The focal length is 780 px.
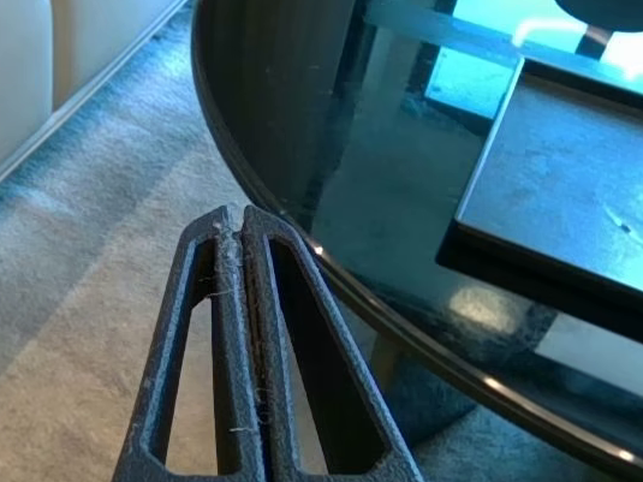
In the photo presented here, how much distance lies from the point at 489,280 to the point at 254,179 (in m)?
0.173

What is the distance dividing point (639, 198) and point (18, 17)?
0.677 metres

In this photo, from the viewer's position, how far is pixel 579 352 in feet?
1.678

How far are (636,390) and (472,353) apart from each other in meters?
0.095

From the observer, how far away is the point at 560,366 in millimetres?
502

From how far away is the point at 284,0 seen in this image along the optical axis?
30.60 inches

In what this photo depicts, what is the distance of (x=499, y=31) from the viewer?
79.5 centimetres

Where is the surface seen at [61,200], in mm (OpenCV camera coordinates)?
(-397, -62, 1162)

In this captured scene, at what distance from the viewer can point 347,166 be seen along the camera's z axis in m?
0.608

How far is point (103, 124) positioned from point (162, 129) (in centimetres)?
10.1

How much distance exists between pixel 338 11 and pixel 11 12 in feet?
1.246

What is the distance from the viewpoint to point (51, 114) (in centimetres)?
108.9

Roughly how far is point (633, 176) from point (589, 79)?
0.372 ft

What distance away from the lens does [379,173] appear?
0.606 m

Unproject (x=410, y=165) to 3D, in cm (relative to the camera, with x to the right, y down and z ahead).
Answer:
(6.3, -5.5, 62.0)

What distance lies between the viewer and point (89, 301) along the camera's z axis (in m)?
1.032

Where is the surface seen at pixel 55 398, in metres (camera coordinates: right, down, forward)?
(-0.322, 0.192, 0.910)

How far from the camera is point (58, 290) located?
3.397 ft
